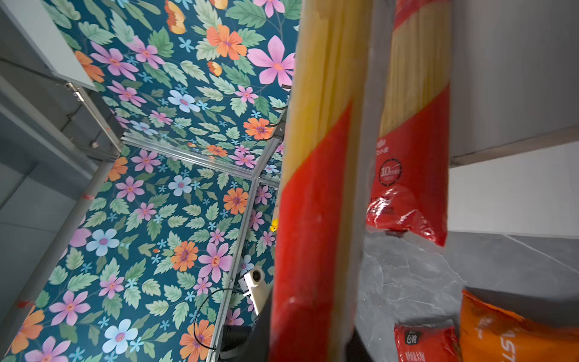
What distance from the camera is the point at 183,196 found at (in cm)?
89.5

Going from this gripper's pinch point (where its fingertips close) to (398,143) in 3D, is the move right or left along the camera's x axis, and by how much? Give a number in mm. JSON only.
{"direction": "right", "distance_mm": 76}

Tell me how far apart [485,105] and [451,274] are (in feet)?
1.47

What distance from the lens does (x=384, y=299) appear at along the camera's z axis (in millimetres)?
583

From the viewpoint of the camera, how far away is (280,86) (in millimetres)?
537

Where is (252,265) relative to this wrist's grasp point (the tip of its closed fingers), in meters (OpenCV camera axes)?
(-0.201, 0.313, 0.796)

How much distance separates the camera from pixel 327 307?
0.06m

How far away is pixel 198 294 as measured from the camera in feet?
2.62

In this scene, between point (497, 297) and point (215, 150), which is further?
point (215, 150)

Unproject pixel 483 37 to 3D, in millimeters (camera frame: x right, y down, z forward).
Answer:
(132, -93, 145)

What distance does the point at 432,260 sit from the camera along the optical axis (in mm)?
489

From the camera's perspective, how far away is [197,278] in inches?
32.02

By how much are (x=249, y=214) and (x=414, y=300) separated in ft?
2.26

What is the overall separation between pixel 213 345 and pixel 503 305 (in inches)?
34.59

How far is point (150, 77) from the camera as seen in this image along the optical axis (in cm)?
55.8

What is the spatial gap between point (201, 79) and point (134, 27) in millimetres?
155

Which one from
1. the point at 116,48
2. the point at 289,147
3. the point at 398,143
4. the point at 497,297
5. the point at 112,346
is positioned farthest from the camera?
the point at 112,346

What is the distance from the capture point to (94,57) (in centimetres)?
52.4

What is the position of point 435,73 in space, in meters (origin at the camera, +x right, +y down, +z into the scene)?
(0.104, -0.073, 0.154)

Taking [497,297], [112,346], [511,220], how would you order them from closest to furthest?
1. [511,220]
2. [497,297]
3. [112,346]

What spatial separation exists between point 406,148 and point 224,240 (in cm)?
89.7

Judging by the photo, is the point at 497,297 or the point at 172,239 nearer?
the point at 497,297

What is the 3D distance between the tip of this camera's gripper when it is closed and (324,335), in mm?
41

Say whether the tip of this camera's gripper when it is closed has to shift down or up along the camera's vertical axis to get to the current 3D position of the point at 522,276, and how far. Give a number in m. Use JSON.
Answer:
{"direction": "down", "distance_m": 0.109}

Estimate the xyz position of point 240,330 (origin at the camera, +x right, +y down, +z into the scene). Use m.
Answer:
(-0.117, 0.291, 0.408)

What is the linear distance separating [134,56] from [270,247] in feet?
2.58

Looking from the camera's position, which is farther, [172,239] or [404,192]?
[172,239]
